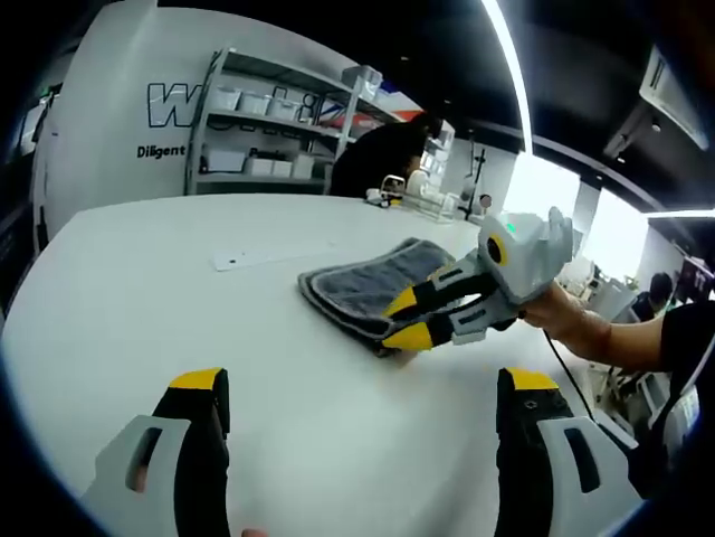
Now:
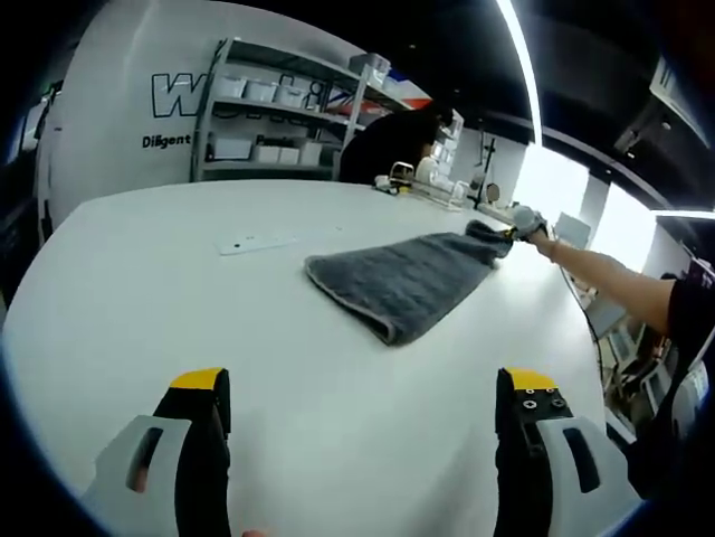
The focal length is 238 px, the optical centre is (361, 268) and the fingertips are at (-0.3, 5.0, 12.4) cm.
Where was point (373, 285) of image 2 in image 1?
[366, 299]
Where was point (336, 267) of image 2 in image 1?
[329, 282]
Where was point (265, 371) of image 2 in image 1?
[261, 384]
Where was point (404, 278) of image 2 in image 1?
[396, 291]
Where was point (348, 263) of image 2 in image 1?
[340, 277]
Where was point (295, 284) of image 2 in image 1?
[288, 300]
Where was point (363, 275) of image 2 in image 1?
[356, 290]
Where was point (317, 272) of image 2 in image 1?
[310, 288]
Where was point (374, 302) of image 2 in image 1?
[367, 316]
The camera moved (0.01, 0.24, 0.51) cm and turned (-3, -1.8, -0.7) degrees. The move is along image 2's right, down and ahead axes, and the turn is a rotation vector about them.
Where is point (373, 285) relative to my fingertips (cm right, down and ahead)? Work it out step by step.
In image 1: (366, 299)
Lens distortion: small
Without the rotation = (366, 299) rotated by (3, 1.8, 0.7) degrees = (373, 287)
Parallax in y = 287 − 285 = 2 px, too small to triangulate
Estimated depth ≈ 31.2 cm
Right of the camera = (x − centre x) × depth ÷ focal length = (373 − 361) × 31.2 ÷ 238 = 1.6 cm
Down from the camera = (y − centre y) × depth ÷ focal length = (285 − 268) × 31.2 ÷ 238 = 2.2 cm
From the fingertips = (right, down, depth) − fingertips = (1.6, 2.2, 31.2) − (-0.3, 5.0, 12.4) = (1.9, -2.8, 18.8) cm
Between the fingers? no
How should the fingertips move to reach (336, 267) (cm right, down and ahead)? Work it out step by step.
In image 1: (329, 282)
Lens distortion: small
Without the rotation = (329, 282) rotated by (3, 1.8, 0.7) degrees = (337, 269)
Parallax in y = 269 − 267 = 2 px, too small to triangulate
Estimated depth ≈ 32.8 cm
Right of the camera = (x − centre x) × depth ÷ focal length = (336 − 361) × 32.8 ÷ 238 = -3.4 cm
Down from the camera = (y − centre y) × depth ÷ focal length = (267 − 268) × 32.8 ÷ 238 = -0.1 cm
From the fingertips = (right, down, depth) − fingertips = (-3.4, -0.1, 32.8) − (-0.3, 5.0, 12.4) = (-3.1, -5.1, 20.4) cm
Between the fingers? no
